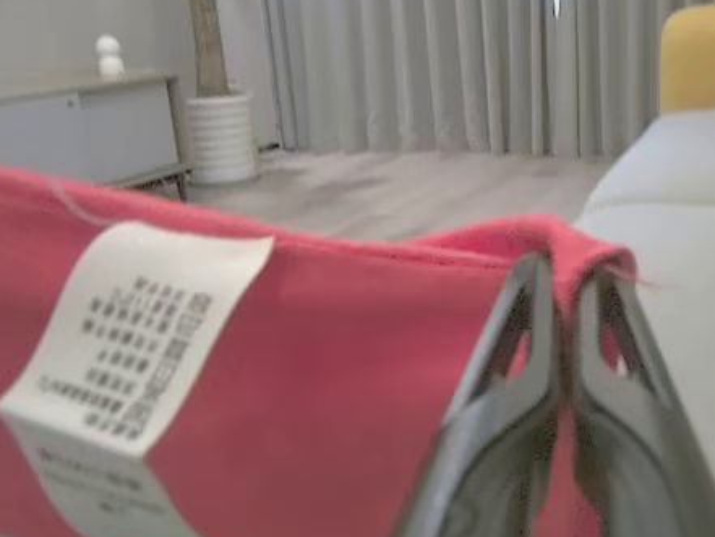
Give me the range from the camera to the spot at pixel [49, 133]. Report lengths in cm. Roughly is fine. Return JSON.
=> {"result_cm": 259}
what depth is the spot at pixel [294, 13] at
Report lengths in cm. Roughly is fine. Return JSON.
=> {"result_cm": 387}
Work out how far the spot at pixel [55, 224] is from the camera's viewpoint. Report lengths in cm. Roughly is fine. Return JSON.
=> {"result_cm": 15}
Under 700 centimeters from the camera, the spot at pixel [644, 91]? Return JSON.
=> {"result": true}
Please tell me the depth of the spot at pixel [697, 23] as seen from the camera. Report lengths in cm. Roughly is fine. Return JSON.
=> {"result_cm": 227}
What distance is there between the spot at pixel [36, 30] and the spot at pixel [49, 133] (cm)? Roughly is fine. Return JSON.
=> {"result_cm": 55}
